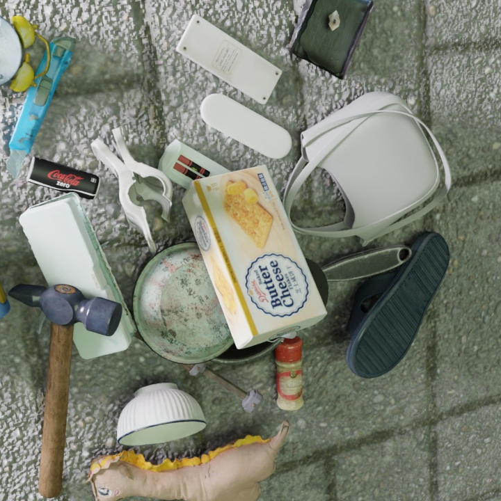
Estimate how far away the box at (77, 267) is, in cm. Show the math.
Edges: (44, 201), (114, 353)
Real size ≈ 20.0 cm
Apparent size = √((114 − 44)² + (353 − 201)²) = 167 px
Focal length ≈ 640 px
Depth = focal length × real size / apparent size = 640 × 20.0 / 167 = 76.6 cm
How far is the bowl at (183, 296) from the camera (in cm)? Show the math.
Edges: (157, 253), (199, 363)
Real size ≈ 14.9 cm
Apparent size = √((199 − 157)² + (363 − 253)²) = 118 px
Depth = focal length × real size / apparent size = 640 × 14.9 / 118 = 80.8 cm
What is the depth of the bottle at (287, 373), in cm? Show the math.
Edges: (288, 338), (289, 411)
Real size ≈ 10.7 cm
Apparent size = √((289 − 288)² + (411 − 338)²) = 73 px
Depth = focal length × real size / apparent size = 640 × 10.7 / 73 = 93.8 cm
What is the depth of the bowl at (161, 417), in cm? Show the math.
Edges: (116, 427), (203, 413)
Real size ≈ 11.8 cm
Apparent size = √((203 − 116)² + (427 − 413)²) = 88 px
Depth = focal length × real size / apparent size = 640 × 11.8 / 88 = 85.8 cm
